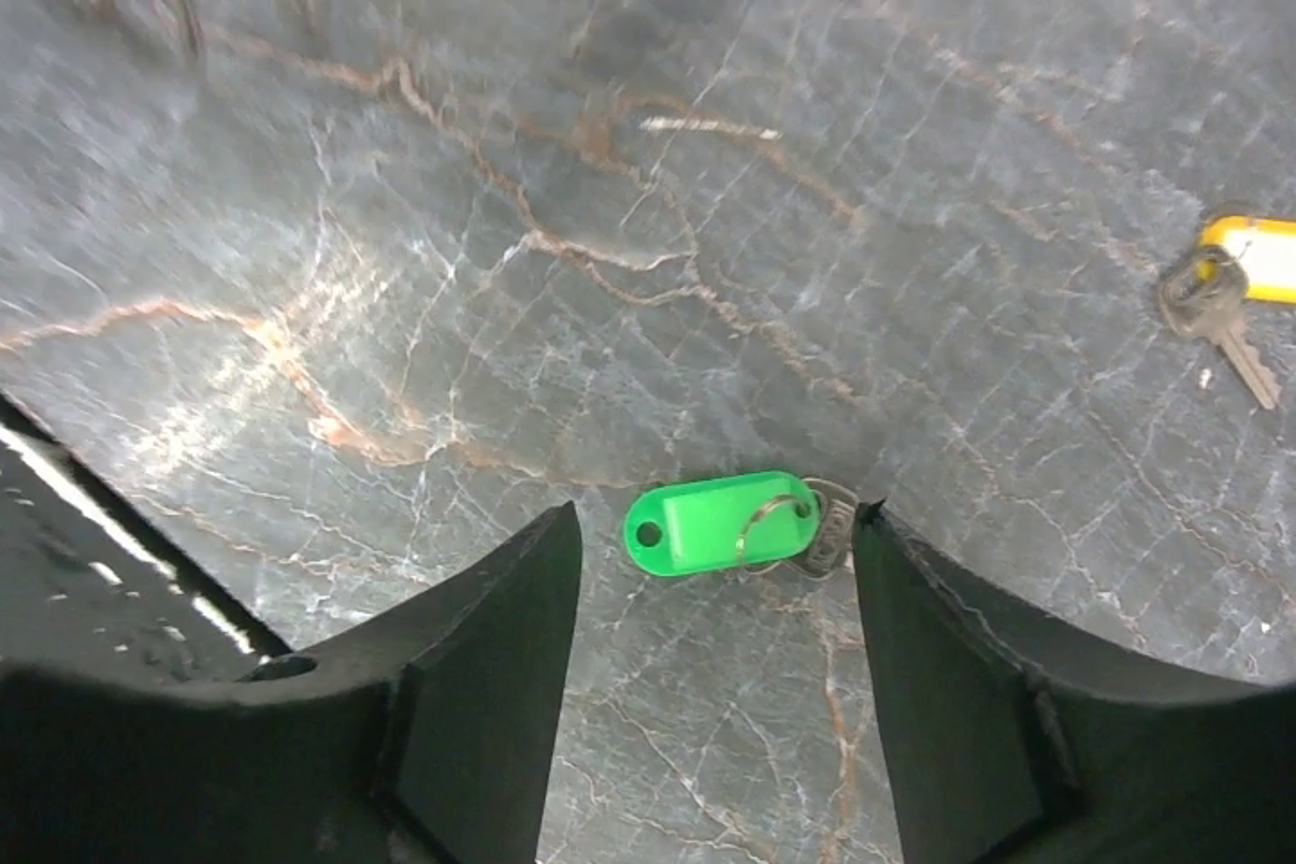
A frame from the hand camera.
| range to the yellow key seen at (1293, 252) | 8.5 in |
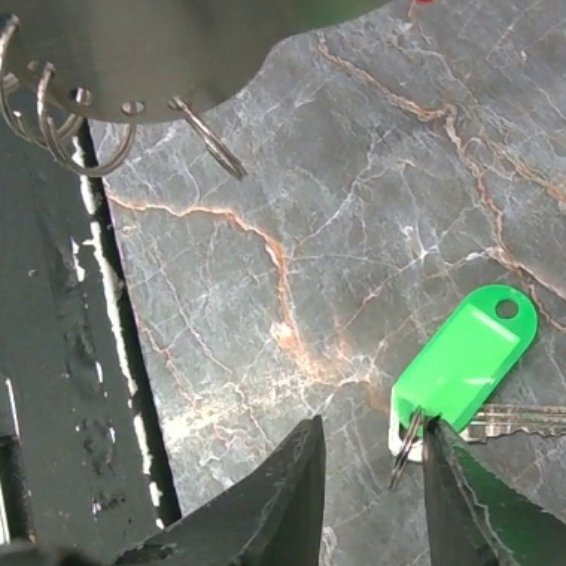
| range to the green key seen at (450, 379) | 6.7 in |
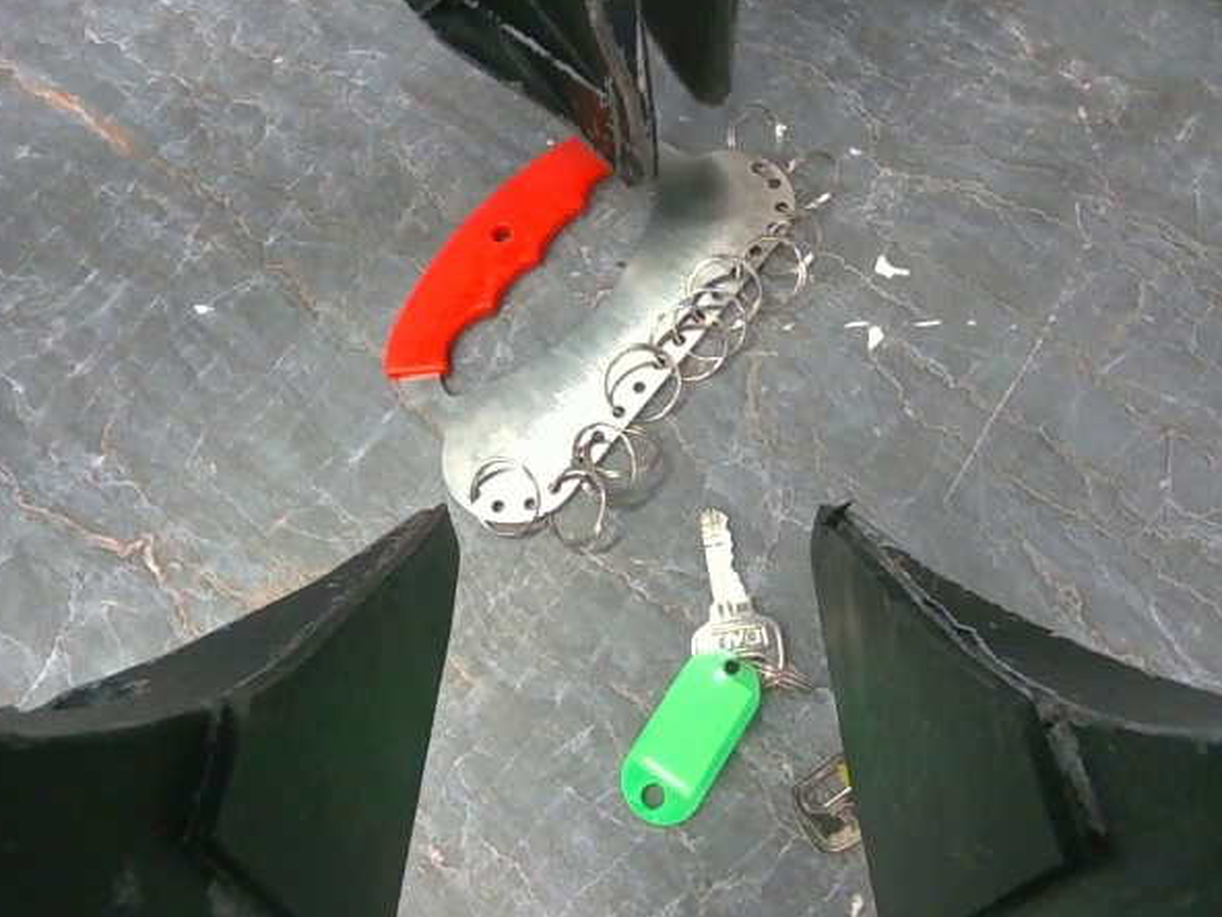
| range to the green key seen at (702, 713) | 9.2 in |
